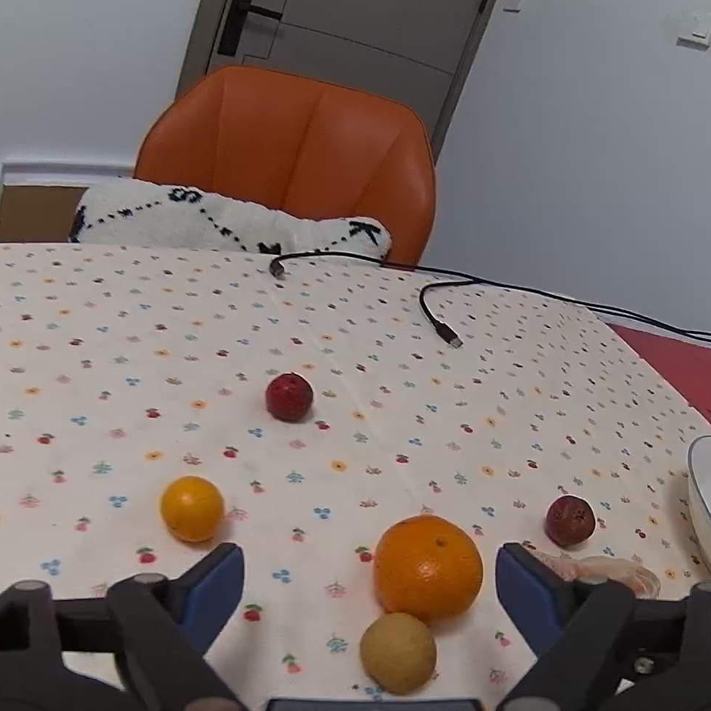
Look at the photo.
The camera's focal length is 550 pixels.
If you widened the canvas to add room next to the small orange seen at [192, 501] on the side away from the small brownish-yellow fruit seen at [396, 646], which edge would you extend, left or right? Left
If image x increased to the left instead, would the x of the small orange seen at [192, 501] minus the x of the large orange seen at [428, 567] be negative or positive? Positive
Scanning this photo from bottom to top, which do you reach first, the small brownish-yellow fruit seen at [396, 646] or the small orange seen at [192, 501]? The small brownish-yellow fruit
